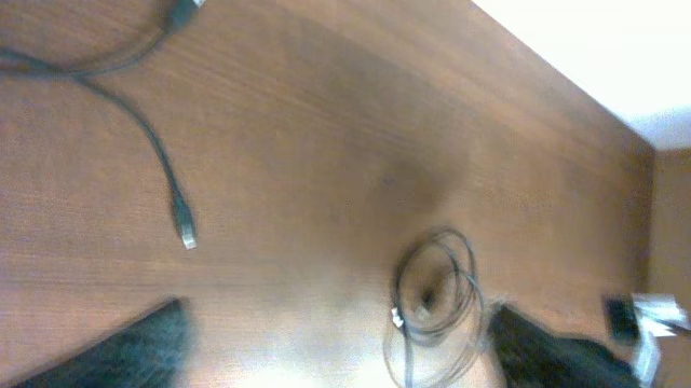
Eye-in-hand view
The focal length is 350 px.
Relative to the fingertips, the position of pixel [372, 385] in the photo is lower.
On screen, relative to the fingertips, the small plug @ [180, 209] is higher.
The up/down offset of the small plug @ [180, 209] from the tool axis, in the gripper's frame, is 2.3 inches down.
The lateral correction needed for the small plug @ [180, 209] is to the left.
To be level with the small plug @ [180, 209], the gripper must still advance 6.7 inches.
